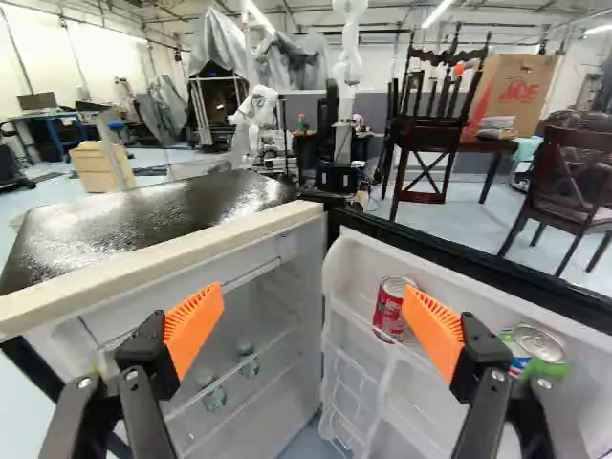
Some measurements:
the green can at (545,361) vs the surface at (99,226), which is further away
The farther one is the surface at (99,226).
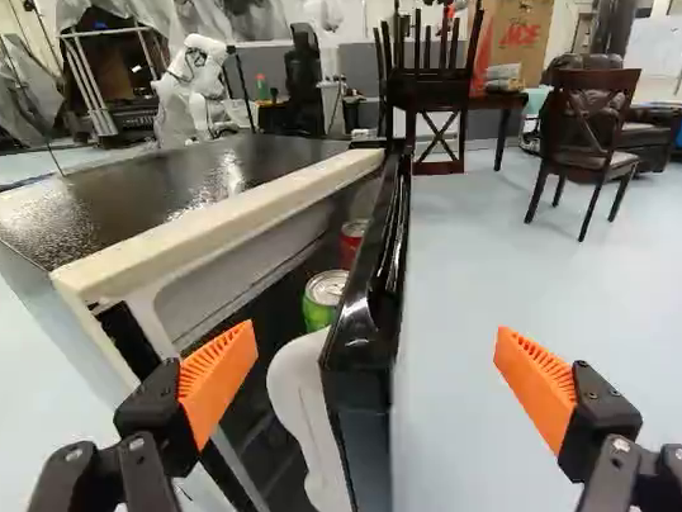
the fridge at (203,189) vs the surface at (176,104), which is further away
The farther one is the surface at (176,104).
